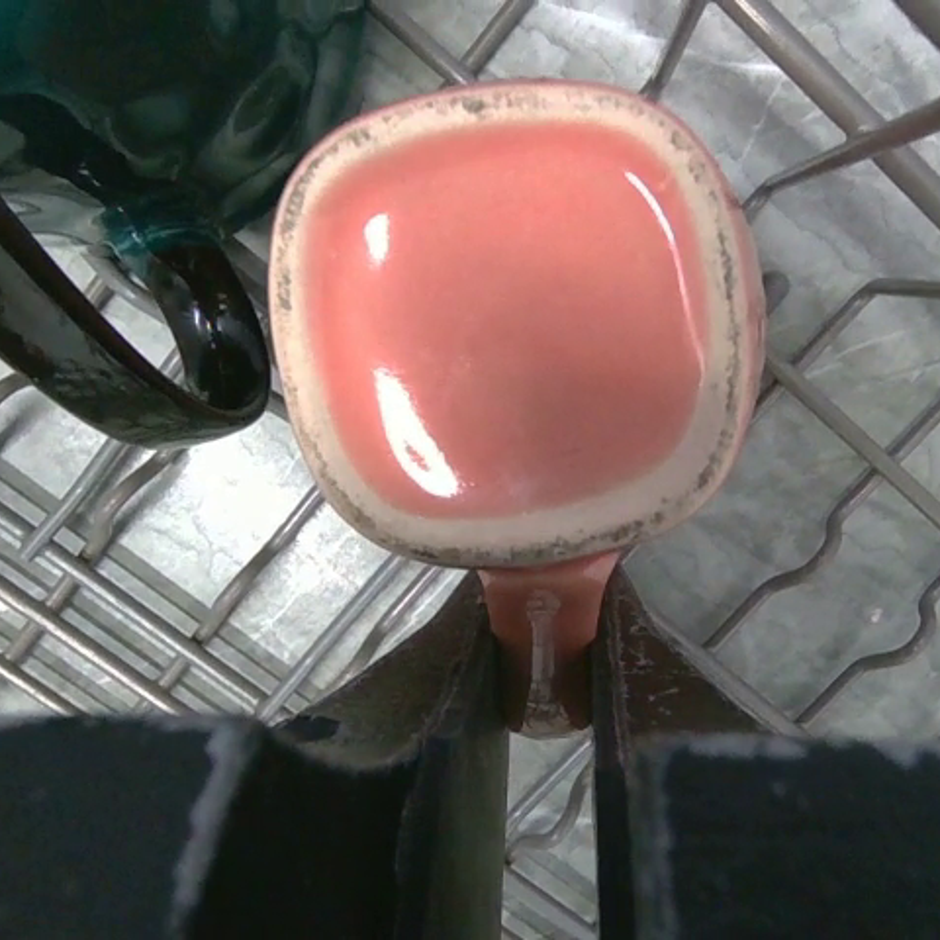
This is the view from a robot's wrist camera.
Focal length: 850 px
> To set a cup down as far from the dark green mug at (61, 79) as possible, which side of the image should it go on, right or left?
A) left
B) right
B
> Moving your eyes upward from the bottom of the picture, which do you hit first: the dark green mug at (61, 79) or the salmon mug at (512, 316)?
A) the salmon mug
B) the dark green mug
A
> Seen from the wrist camera, should the robot steer its gripper left or right to approach the dark green mug at (61, 79)?
A) right
B) left
B
